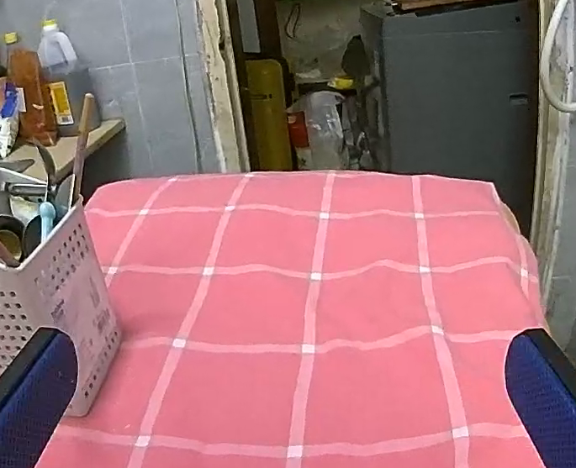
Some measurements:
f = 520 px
- Guess how far the spot at [380, 152] is from the lens.
- about 1688 millimeters
- Guess how far the spot at [539, 116] is from the lens.
- about 1039 millimeters
- Guess how far the spot at [274, 150] is from the lens.
- about 1998 millimeters
- Guess how far the spot at [241, 328] is from the lens.
- about 433 millimeters
- Guess how far the spot at [125, 332] is from the lens.
- about 441 millimeters
- Guess how far the spot at [73, 313] is from the lens.
- about 356 millimeters
- Say the depth of the spot at [560, 374].
- about 87 millimeters
